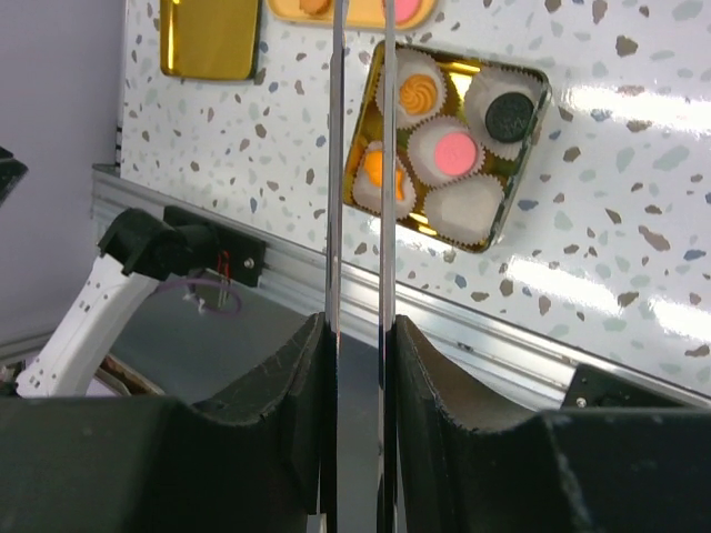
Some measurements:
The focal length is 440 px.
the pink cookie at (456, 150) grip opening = 4.4cm
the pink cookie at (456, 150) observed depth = 44.9cm
